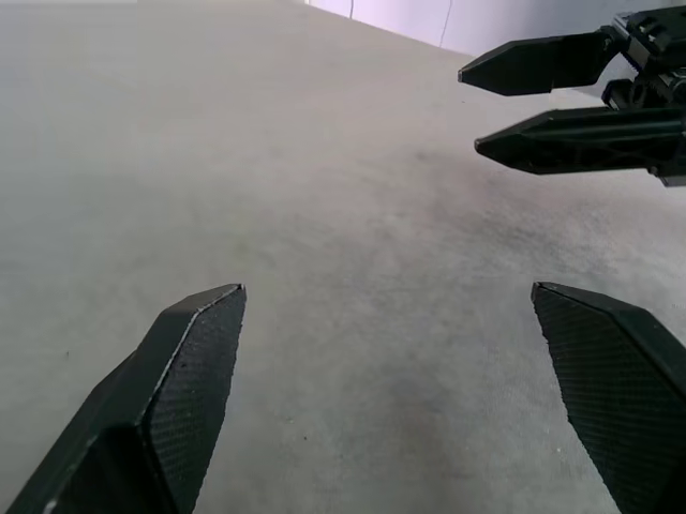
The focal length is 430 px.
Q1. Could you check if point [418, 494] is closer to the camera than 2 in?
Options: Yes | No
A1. No

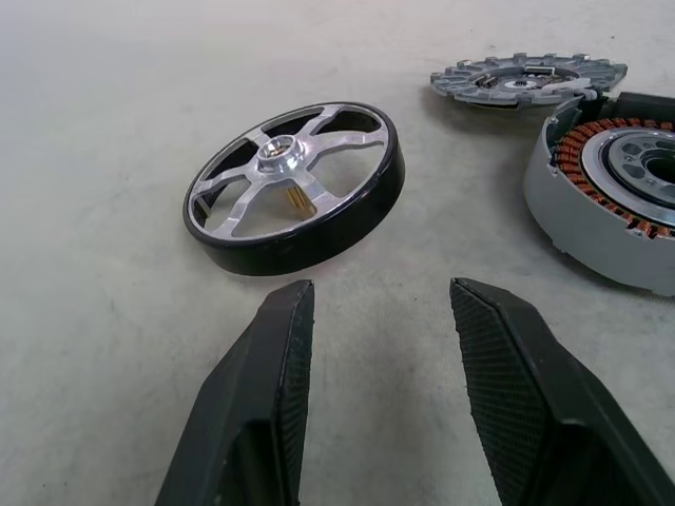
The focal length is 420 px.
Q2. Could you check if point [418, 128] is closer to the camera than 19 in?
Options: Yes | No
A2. Yes

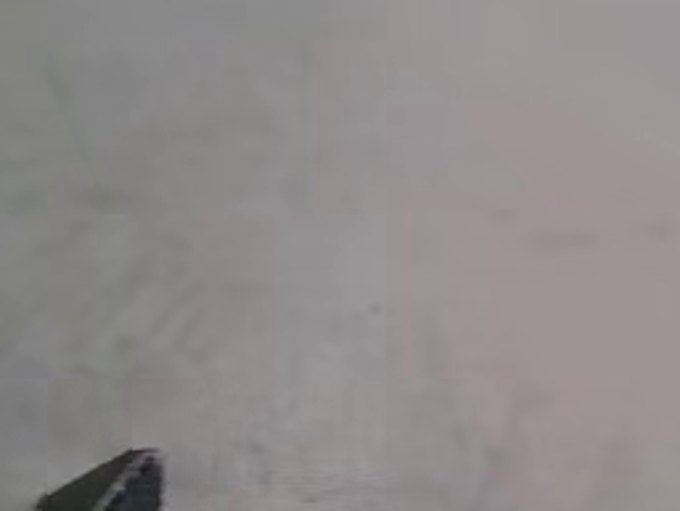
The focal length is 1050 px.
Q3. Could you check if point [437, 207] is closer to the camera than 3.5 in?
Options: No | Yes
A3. No

